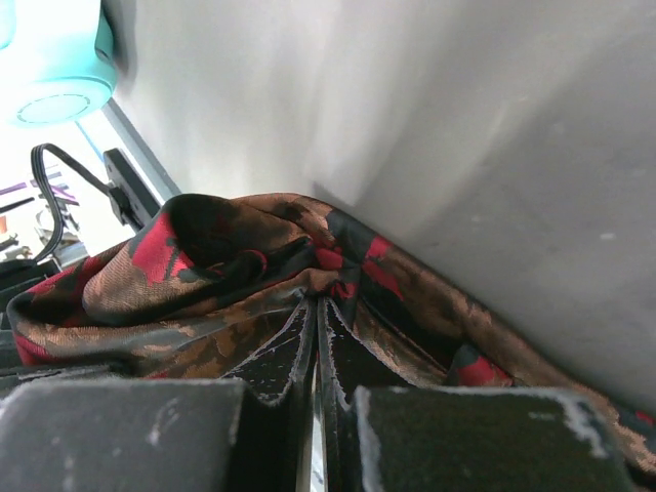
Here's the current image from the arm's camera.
Query: Which one is farther, camera-wise: pixel (332, 156) or pixel (459, 176)?
Result: pixel (332, 156)
Query: Range to pixel (416, 166)? No need to be exact.
Result: approximately 0.10 metres
Query: Next: depth of pixel (232, 53) minus depth of pixel (69, 469). No need to be exact.
Result: approximately 0.11 metres
Query: Could you estimate how far pixel (600, 308) is from the camera? No need to be exact.
Result: approximately 0.08 metres
Query: Give me the range from the camera to pixel (314, 288). No need to be exact.
Result: approximately 0.13 metres
Query: Pixel (416, 166) is how far from pixel (314, 288)? No need to be exact.
Result: approximately 0.05 metres
Query: Give the 3D distance separating pixel (600, 308) and pixel (69, 469). No need to be exact.
Result: approximately 0.09 metres
